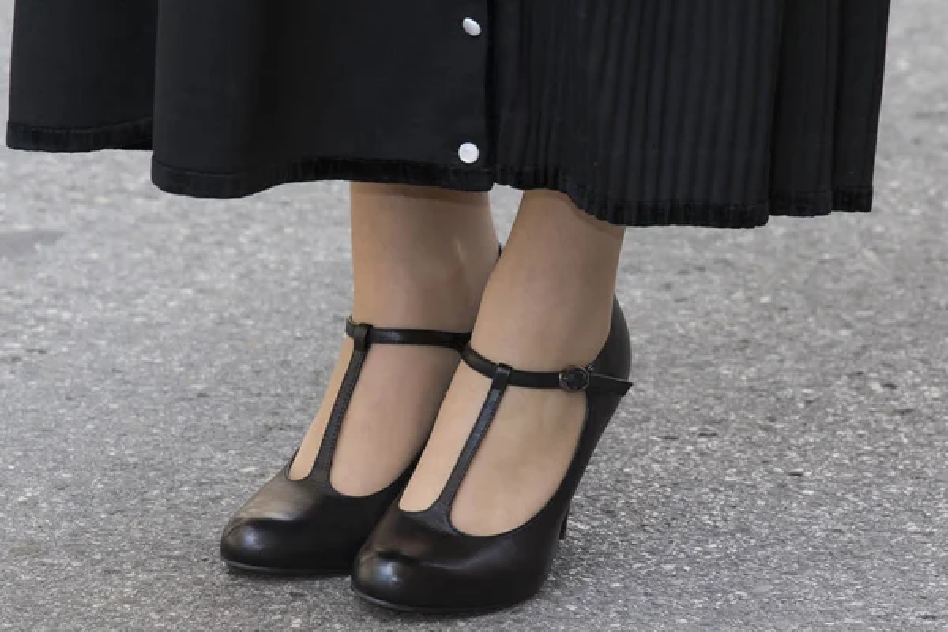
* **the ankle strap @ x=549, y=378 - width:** 0.009m.
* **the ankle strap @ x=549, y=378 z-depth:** 1.507m.
